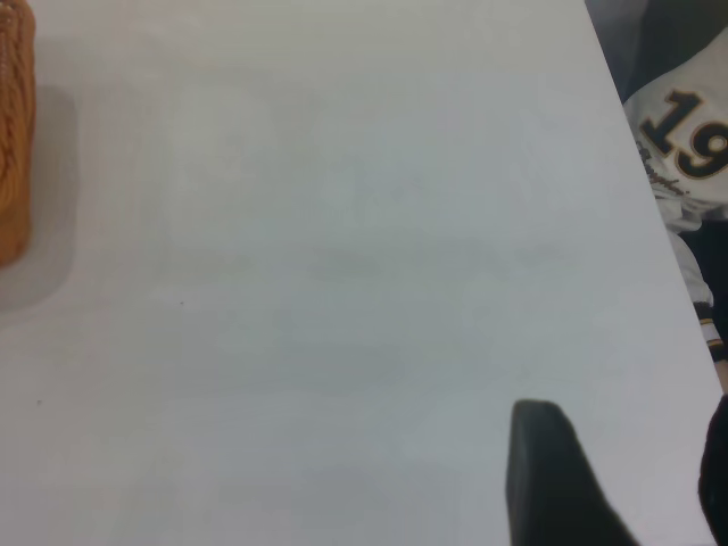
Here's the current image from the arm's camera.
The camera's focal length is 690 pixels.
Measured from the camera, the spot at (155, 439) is 41.8cm away.
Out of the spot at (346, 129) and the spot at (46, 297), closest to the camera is the spot at (46, 297).
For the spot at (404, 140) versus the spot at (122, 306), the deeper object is the spot at (404, 140).
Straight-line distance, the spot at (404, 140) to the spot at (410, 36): 12.1cm.
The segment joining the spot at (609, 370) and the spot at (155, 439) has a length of 29.5cm.
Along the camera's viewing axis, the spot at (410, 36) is 61.5cm out.
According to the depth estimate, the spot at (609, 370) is 46.4cm from the camera.
